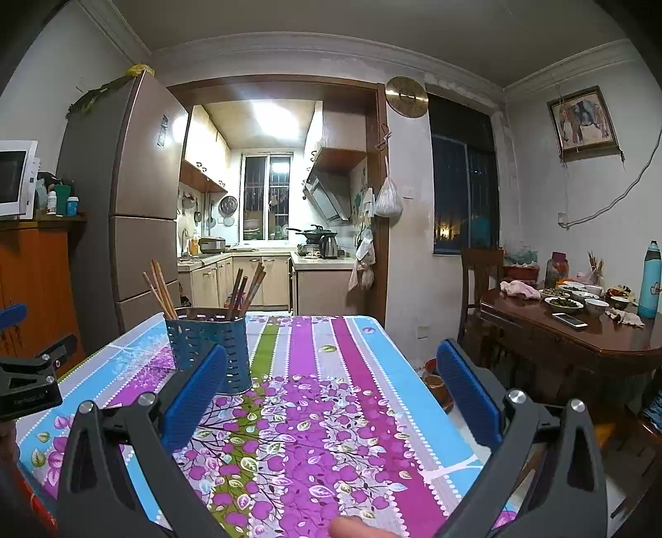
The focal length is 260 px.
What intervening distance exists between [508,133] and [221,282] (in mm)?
3313

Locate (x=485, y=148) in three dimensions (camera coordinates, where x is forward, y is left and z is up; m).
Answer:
(1.800, -1.389, 1.143)

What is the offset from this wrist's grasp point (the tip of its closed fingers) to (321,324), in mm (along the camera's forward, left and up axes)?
(639, 36, -118)

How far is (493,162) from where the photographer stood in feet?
6.029

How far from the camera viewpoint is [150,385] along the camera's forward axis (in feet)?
1.185

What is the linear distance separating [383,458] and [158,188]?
1393mm

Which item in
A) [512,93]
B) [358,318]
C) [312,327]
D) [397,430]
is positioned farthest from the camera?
[512,93]

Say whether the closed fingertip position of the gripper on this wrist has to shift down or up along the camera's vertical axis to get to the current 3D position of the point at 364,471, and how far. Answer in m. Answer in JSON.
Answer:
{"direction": "down", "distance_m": 0.206}

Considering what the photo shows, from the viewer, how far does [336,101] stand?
166.1 cm

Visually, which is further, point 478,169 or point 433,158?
point 478,169

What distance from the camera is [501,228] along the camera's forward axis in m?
1.916

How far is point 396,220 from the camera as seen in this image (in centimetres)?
160.5

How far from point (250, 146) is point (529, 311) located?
377.2 centimetres

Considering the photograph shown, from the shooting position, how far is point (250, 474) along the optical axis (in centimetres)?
22.3

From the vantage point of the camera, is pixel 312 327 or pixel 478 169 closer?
pixel 312 327

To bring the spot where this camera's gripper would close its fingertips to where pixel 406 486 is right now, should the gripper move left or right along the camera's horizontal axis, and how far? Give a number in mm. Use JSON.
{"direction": "right", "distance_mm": 85}

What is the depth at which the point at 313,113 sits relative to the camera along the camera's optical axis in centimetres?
233.8

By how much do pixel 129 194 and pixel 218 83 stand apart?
1089 mm

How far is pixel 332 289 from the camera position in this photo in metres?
1.892

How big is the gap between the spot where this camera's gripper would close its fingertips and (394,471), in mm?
246

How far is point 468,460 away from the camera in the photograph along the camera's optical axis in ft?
0.758

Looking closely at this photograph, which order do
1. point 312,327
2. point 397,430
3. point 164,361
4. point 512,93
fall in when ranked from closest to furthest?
point 397,430, point 164,361, point 312,327, point 512,93

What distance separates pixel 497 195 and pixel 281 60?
2.115m

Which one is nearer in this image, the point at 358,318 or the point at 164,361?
the point at 164,361

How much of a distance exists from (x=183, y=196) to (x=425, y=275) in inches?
105.48

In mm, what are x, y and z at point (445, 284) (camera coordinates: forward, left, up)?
(1758, -837, -76)

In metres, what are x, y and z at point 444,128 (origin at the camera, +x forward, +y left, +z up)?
(1.686, -0.920, 1.186)
